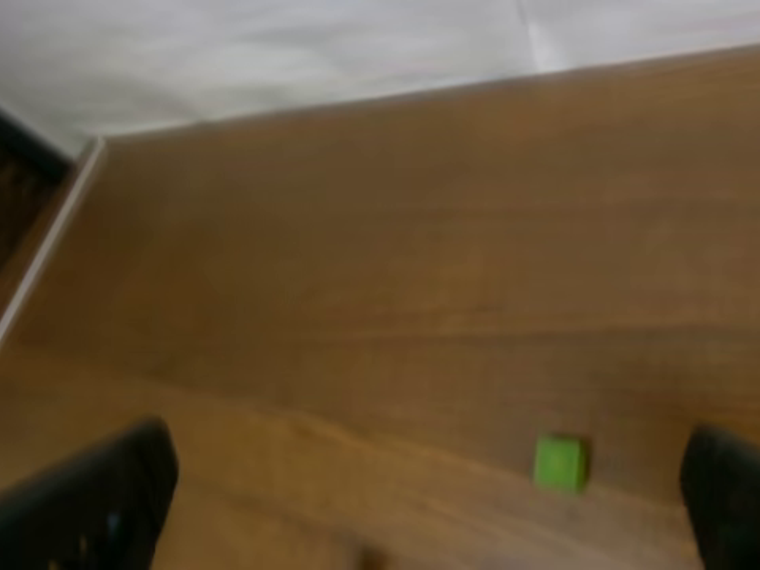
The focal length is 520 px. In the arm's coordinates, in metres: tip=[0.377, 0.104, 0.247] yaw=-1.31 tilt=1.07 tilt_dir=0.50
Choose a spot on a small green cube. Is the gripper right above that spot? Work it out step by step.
Small green cube: pixel (559, 464)
Where the gripper would land: (603, 549)
Gap right in the picture ≈ -0.020 m
Gap up in the picture ≈ 0.049 m
Picture right, in the arm's axes = (cos(yaw), sin(yaw)) = (cos(-1.31), sin(-1.31)) = (0.258, -0.966)
Picture up, in the arm's axes = (-sin(yaw), cos(yaw)) = (0.966, 0.258)
Move = gap right × picture right + gap up × picture up = -0.020 × (0.258, -0.966) + 0.049 × (0.966, 0.258) = (0.042, 0.032) m
Goal = tip + move = (0.377, 0.104) + (0.042, 0.032) = (0.419, 0.136) m
Length of the move = √(0.042² + 0.032²) = 0.053 m
Lined up (within 0.02 m)? 0.053 ≥ 0.02, so no
